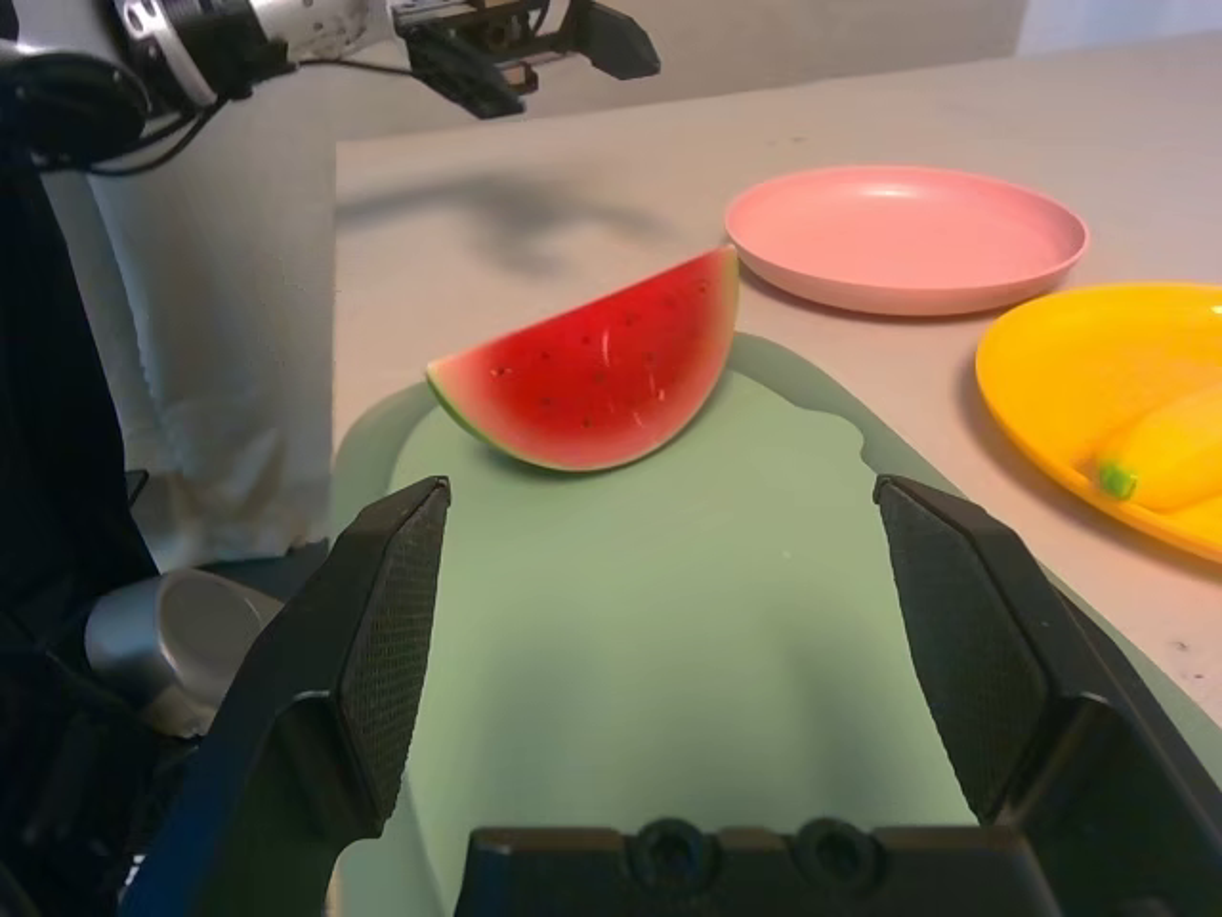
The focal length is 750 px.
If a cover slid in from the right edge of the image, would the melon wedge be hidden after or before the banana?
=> after
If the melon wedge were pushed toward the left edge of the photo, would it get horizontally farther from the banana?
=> yes
